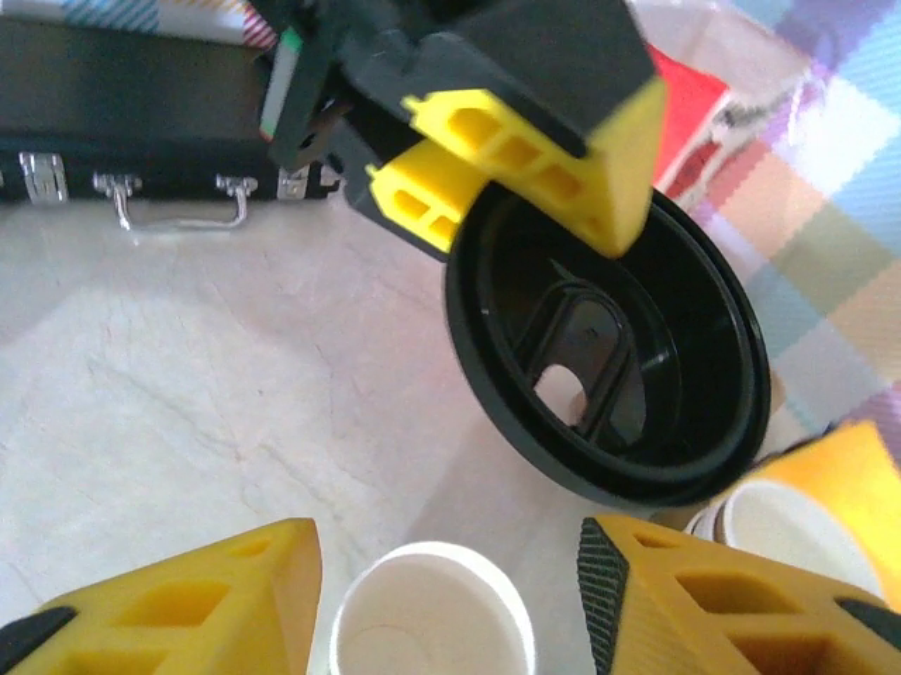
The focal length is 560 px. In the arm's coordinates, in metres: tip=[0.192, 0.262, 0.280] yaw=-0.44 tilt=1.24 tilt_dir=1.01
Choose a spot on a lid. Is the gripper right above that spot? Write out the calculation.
Lid: pixel (613, 366)
Spot straight below the gripper: below the picture
Error right in the picture: about 0.049 m
Error up in the picture: about 0.060 m
Picture right, in the arm's axes = (cos(yaw), sin(yaw)) = (cos(-0.44), sin(-0.44)) = (0.905, -0.426)
Picture up, in the arm's axes = (-sin(yaw), cos(yaw)) = (0.426, 0.905)
Move = error right * picture right + error up * picture up = 0.049 * (0.905, -0.426) + 0.060 * (0.426, 0.905) = (0.070, 0.033) m
Goal = tip + move = (0.192, 0.262) + (0.070, 0.033) = (0.262, 0.295) m
Length of the move = sqrt(0.070^2 + 0.033^2) = 0.077 m
Lined up (within 0.02 m)? 0.077 >= 0.02, so no
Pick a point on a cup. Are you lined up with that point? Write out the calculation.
Cup: pixel (428, 619)
Spot straight below the gripper: below the picture
Error right in the picture: about 0.074 m
Error up in the picture: about 0.070 m
Picture right, in the arm's axes = (cos(yaw), sin(yaw)) = (cos(-0.44), sin(-0.44)) = (0.905, -0.426)
Picture up, in the arm's axes = (-sin(yaw), cos(yaw)) = (0.426, 0.905)
Move = error right * picture right + error up * picture up = 0.074 * (0.905, -0.426) + 0.070 * (0.426, 0.905) = (0.097, 0.032) m
Goal = tip + move = (0.192, 0.262) + (0.097, 0.032) = (0.289, 0.294) m
Length of the move = sqrt(0.097^2 + 0.032^2) = 0.102 m
Lined up (within 0.02 m)? 0.102 >= 0.02, so no
